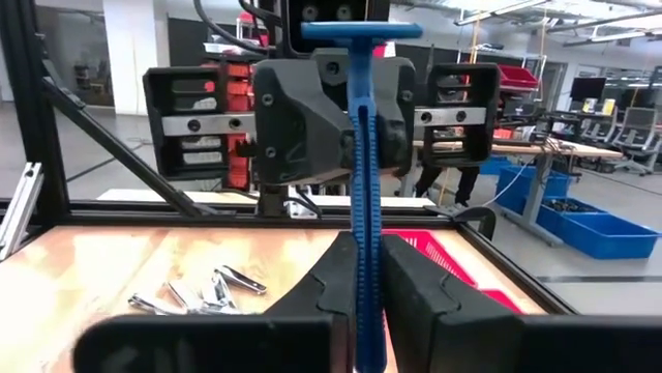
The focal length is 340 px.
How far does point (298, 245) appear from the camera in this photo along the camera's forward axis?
557 millimetres

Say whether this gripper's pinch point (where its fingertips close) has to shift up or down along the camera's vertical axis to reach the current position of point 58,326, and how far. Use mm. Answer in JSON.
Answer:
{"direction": "down", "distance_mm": 126}

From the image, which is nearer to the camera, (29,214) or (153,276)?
(153,276)

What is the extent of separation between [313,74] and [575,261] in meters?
2.905

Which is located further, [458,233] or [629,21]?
[629,21]

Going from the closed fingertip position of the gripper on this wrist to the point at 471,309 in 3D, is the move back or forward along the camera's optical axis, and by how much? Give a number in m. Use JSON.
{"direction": "back", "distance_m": 0.050}

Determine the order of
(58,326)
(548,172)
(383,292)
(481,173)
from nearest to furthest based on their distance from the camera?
(383,292), (58,326), (548,172), (481,173)

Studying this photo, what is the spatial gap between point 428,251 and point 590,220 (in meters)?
2.962

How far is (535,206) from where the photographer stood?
2821 millimetres

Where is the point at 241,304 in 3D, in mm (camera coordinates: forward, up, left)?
(402, -141, 111)

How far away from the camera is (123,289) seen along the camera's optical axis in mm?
409

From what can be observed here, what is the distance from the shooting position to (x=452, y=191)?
3197mm

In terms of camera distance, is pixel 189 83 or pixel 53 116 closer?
pixel 189 83

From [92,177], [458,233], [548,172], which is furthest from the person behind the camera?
[92,177]

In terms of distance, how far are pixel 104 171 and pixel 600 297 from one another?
4039 millimetres

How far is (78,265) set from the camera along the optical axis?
448 mm

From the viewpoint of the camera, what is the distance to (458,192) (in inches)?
119.85

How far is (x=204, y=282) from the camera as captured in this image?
0.436m

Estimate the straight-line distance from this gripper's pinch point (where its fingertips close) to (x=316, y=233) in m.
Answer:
0.502

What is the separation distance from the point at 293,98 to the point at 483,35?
211.29 inches

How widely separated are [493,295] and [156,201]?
58.1 cm

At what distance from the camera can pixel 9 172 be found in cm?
281.6

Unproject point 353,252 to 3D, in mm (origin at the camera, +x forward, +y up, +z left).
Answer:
(87, -17, -5)

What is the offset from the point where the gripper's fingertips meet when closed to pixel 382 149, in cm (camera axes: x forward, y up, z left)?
(0.0, 3.1, -0.5)

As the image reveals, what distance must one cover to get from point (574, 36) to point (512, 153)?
359.8 centimetres

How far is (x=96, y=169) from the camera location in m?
3.206

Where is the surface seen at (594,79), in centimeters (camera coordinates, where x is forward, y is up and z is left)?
(445.1, 146.2, -352.1)
